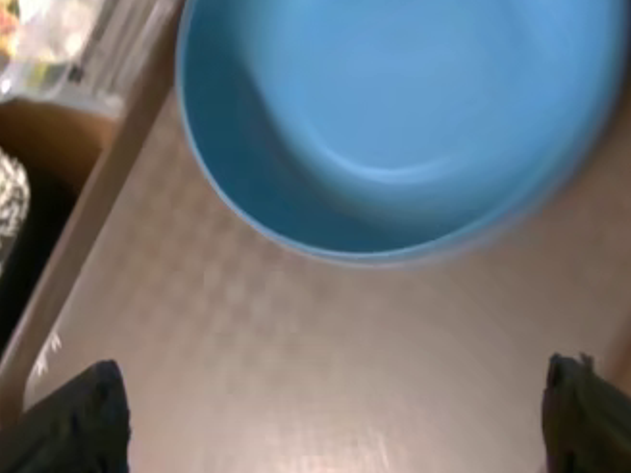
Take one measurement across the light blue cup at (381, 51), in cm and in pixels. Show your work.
True size: about 20.4 cm
Opposite edges: (177, 51), (624, 51)
Size in the image = 624 - 177 = 447 px
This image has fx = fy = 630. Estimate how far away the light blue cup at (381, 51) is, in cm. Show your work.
Distance = focal length * true size / size in the image = 630 * 20.4 / 447 = 28.8 cm
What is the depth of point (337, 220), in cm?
30.2
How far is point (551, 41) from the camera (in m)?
0.270
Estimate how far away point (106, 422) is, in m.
0.087
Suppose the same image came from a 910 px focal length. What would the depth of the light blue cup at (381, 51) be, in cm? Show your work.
Distance = focal length * true size / size in the image = 910 * 20.4 / 447 = 41.5 cm
